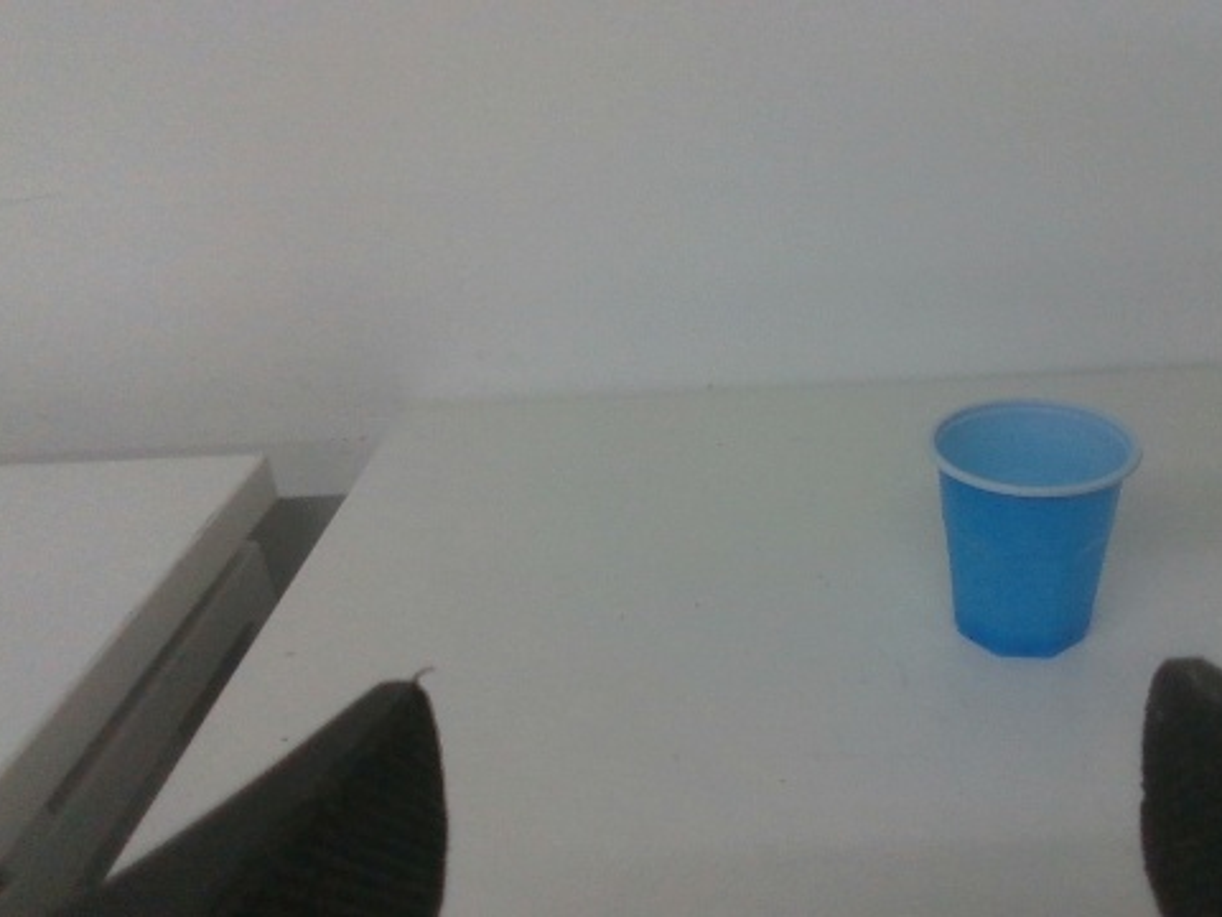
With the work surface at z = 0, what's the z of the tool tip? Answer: Around 175 mm
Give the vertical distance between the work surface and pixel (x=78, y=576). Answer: Around 0 mm
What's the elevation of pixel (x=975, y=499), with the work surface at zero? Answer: Around 64 mm
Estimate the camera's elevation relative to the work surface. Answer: Around 256 mm
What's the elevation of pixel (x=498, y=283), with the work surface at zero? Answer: Around 65 mm
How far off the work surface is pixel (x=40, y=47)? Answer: Around 197 mm
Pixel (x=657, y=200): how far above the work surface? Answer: Around 105 mm
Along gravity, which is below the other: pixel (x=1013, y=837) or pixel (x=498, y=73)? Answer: Pixel (x=1013, y=837)
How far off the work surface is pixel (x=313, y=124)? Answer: Around 153 mm
